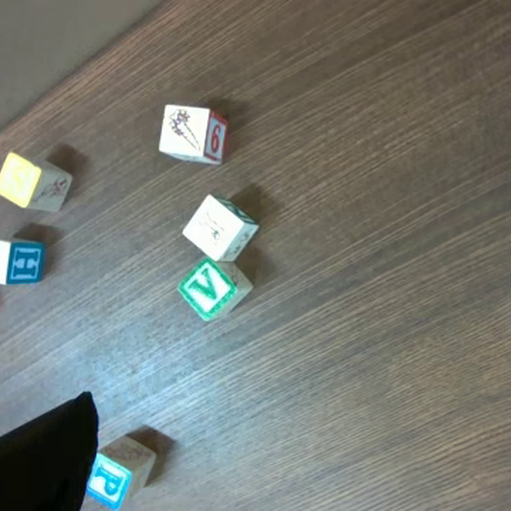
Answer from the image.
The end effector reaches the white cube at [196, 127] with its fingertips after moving 7.6 cm left, 2.5 cm up and 21.5 cm forward.
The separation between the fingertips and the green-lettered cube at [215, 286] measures 19.5 cm.
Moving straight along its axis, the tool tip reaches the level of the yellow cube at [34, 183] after 22.3 cm.
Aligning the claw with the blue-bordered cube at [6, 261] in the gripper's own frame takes 21.4 cm left and 6.2 cm down.
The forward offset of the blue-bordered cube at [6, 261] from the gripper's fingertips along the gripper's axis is 20.6 cm.
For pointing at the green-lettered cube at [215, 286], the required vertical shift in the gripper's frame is down.
